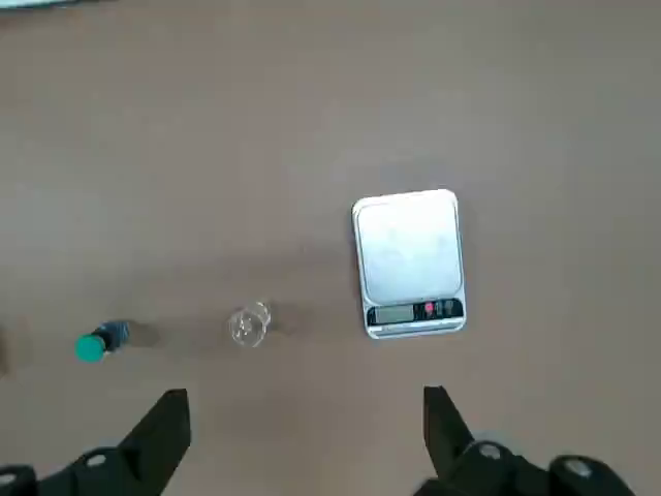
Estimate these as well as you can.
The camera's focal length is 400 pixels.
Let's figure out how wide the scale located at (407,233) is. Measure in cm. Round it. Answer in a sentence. The scale located at (407,233) is roughly 14cm across.
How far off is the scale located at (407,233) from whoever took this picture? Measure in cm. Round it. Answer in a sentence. The range from the camera to the scale located at (407,233) is 55cm.
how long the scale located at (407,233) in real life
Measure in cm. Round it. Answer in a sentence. The longest visible dimension of the scale located at (407,233) is 21cm.
